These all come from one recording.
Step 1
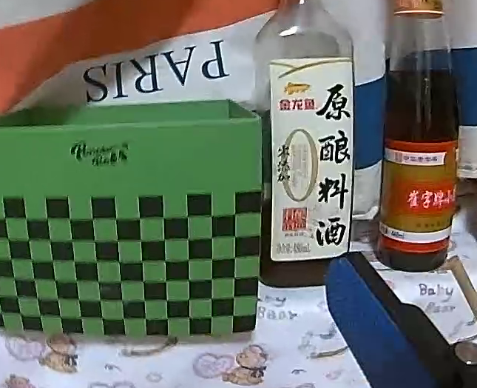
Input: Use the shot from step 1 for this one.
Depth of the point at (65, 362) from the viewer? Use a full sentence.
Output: The point at (65, 362) appears at a camera distance of 11.6 inches.
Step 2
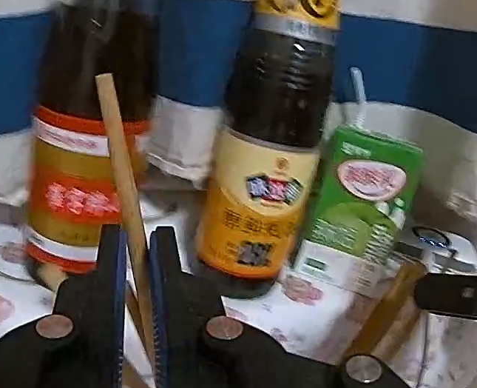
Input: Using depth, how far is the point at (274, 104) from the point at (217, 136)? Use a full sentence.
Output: Going straight from the point at (274, 104) to the point at (217, 136) covers 1.8 inches.
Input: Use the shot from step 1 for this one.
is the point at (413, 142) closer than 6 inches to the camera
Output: No
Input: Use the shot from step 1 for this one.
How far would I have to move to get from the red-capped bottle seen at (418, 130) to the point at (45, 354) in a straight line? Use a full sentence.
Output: The Euclidean distance from the red-capped bottle seen at (418, 130) to the point at (45, 354) measures 12.4 inches.
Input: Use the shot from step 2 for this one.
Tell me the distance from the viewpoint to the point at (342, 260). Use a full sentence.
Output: The estimated depth of the point at (342, 260) from the camera is 12.6 inches.
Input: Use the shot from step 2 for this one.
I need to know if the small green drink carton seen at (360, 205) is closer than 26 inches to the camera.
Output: Yes
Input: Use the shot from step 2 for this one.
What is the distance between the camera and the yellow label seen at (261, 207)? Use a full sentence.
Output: The yellow label seen at (261, 207) has a depth from the camera of 10.1 inches.
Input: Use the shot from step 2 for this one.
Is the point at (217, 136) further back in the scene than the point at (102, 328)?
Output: Yes
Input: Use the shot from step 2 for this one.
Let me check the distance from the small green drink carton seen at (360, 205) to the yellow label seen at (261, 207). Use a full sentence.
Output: A string stretched from the small green drink carton seen at (360, 205) to the yellow label seen at (261, 207) would measure 3.4 inches.
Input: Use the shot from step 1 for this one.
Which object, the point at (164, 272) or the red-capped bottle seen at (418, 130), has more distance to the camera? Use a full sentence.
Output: Comparing the red-capped bottle seen at (418, 130) and the point at (164, 272), the more distant object is the red-capped bottle seen at (418, 130).
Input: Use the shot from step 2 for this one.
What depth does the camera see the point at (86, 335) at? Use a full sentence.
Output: The distance between the lens and the point at (86, 335) is 3.3 inches.
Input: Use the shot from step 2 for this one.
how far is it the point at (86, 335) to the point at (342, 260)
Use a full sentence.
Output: The direct distance between the point at (86, 335) and the point at (342, 260) works out to 10.2 inches.
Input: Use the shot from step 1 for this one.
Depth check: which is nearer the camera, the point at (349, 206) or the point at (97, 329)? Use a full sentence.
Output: Checking the point at (349, 206) against the point at (97, 329), the one with less depth is the point at (97, 329).
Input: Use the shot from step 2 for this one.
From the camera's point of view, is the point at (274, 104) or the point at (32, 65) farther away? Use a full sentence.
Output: Measured from the camera, the farther of the point at (32, 65) and the point at (274, 104) is the point at (274, 104).
